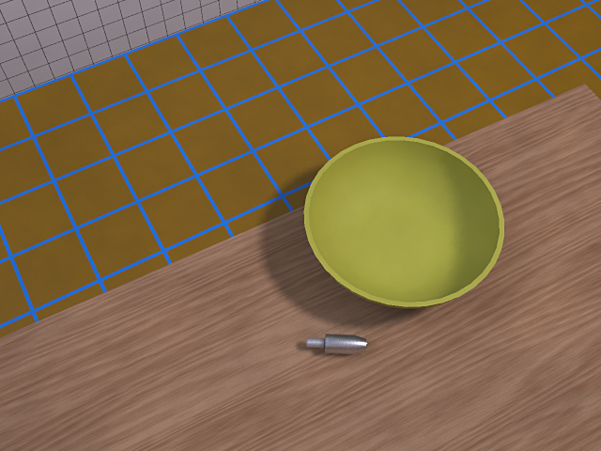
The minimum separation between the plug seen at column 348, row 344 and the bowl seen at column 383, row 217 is 2 cm.
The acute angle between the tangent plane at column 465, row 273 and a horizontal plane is 50 deg.
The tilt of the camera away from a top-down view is 31 deg.
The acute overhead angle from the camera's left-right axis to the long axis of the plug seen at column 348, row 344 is 2 deg.
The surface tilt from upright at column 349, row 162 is 23 deg.
